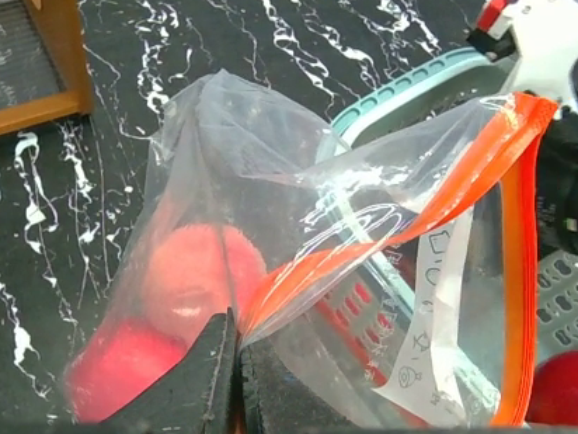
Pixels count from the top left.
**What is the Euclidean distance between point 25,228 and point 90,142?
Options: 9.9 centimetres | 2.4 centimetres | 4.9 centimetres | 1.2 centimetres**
9.9 centimetres

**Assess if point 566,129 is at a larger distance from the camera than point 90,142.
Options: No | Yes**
No

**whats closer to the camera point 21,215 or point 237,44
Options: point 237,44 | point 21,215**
point 21,215

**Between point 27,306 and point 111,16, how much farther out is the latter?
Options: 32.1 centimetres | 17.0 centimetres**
17.0 centimetres

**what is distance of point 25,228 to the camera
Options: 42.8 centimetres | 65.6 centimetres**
42.8 centimetres

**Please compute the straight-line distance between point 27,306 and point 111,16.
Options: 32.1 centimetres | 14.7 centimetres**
32.1 centimetres

